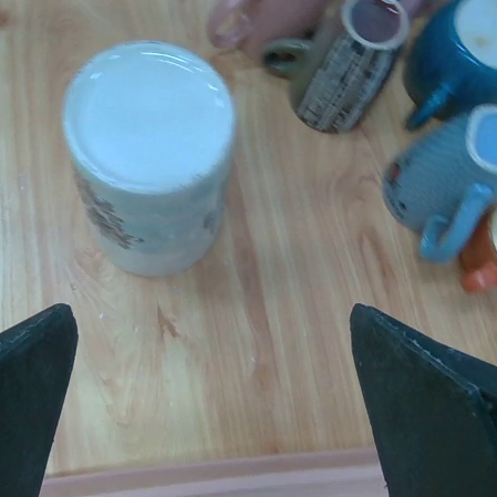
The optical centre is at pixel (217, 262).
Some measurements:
Input: How would the fingertips need to move, in millimetres along the camera axes x right, y up, z forward, to reach the slate-blue mug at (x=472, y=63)? Give x, y, z.
Output: [179, 154, 172]
